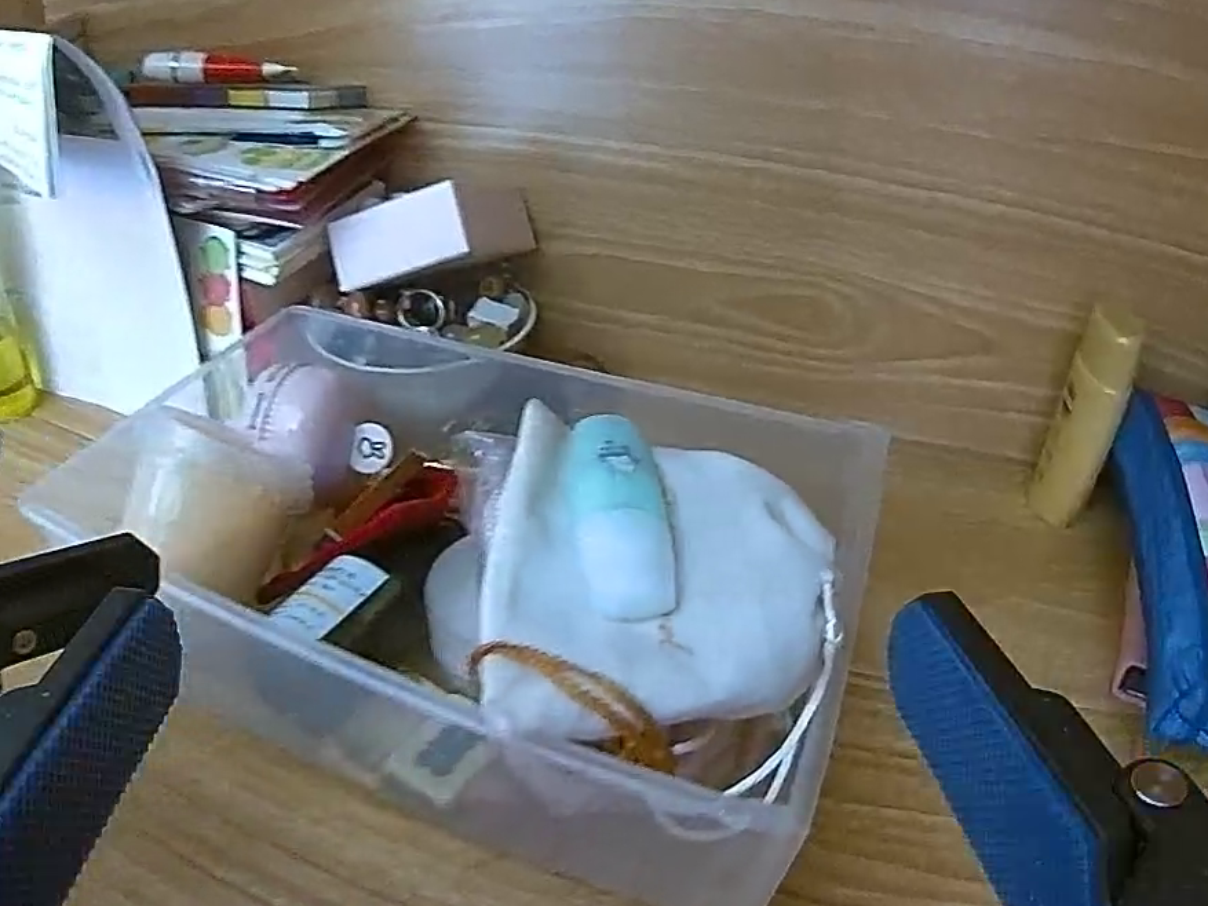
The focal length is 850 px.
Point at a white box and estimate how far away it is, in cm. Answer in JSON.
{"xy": [446, 222], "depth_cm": 36.6}
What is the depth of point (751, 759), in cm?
18.4
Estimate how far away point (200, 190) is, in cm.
35.7
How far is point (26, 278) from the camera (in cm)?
41.7
